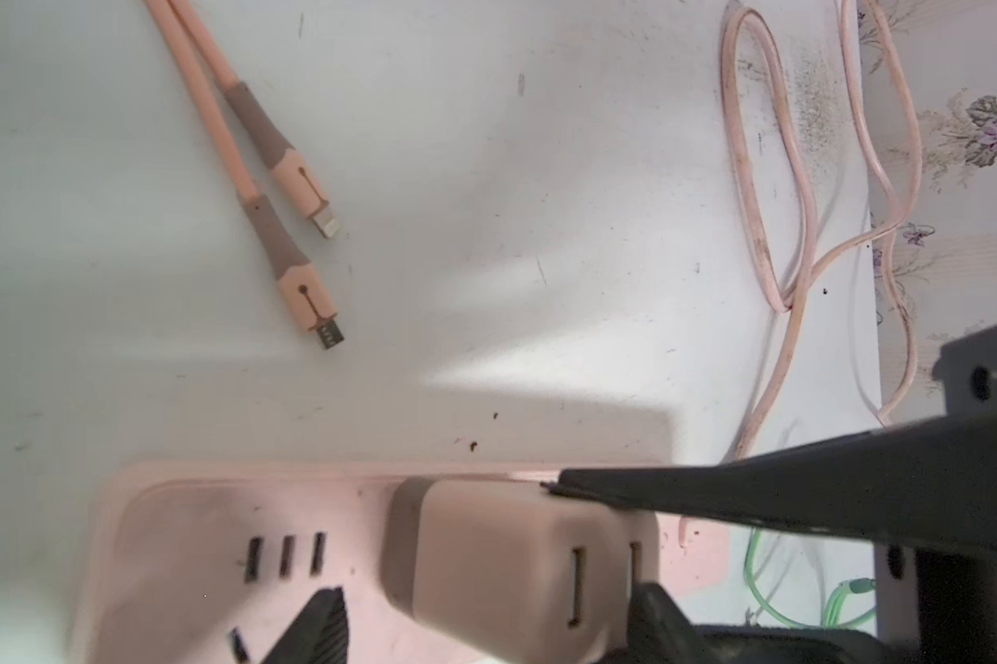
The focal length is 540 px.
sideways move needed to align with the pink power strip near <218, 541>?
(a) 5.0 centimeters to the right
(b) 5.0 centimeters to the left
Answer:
(b) 5.0 centimeters to the left
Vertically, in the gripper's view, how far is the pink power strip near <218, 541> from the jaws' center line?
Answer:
0.7 centimeters up
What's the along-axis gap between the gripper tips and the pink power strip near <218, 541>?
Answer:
0.8 centimeters
